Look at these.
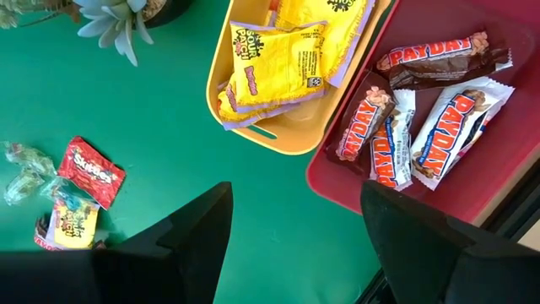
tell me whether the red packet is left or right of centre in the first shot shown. left
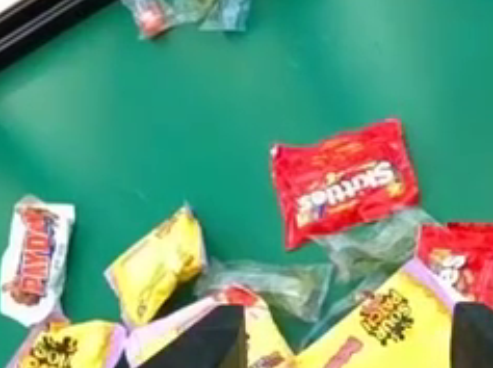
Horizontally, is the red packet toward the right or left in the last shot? right
